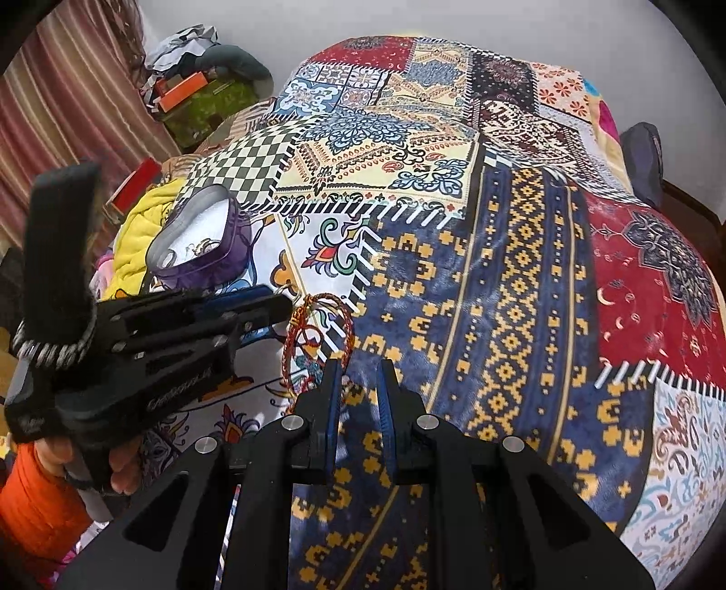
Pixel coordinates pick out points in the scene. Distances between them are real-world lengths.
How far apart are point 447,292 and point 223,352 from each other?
5.05 inches

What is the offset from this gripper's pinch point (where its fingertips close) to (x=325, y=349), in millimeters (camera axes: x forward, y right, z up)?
(33, -18, 7)

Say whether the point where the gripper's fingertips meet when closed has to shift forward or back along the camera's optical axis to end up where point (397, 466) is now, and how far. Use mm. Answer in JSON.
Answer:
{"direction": "back", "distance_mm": 63}

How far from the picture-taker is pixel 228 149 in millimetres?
328

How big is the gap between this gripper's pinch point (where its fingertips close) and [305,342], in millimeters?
50

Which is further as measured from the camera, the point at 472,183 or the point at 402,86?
the point at 402,86

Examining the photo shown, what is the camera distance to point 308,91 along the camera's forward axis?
17.92 inches

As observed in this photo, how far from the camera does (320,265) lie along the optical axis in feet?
0.644

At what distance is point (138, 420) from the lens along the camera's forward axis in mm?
71

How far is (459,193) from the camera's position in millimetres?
167

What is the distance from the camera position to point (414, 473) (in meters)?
0.065

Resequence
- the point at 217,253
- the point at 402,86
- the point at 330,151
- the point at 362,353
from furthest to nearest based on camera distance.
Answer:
1. the point at 402,86
2. the point at 330,151
3. the point at 217,253
4. the point at 362,353

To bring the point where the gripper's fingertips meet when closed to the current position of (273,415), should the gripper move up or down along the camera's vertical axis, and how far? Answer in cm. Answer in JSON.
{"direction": "down", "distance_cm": 2.9}

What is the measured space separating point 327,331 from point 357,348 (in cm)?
2.2

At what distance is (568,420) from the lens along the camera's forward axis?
0.091 m

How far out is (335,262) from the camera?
0.194m

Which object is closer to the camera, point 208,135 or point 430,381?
point 430,381

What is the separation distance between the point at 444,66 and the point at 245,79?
142.1 cm

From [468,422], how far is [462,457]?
0.077 metres

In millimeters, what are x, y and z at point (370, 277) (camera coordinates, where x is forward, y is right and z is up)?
(182, 10, 15)

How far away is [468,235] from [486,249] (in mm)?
15

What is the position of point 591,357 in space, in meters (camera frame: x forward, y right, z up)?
(0.103, 0.122, -0.029)

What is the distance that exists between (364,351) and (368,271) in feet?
0.178

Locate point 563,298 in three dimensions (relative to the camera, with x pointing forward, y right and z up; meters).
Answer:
(0.134, 0.126, 0.001)

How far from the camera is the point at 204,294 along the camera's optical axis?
16.4cm

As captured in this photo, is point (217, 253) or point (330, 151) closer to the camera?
point (217, 253)

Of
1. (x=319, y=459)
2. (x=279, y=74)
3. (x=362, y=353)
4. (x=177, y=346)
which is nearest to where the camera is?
(x=319, y=459)
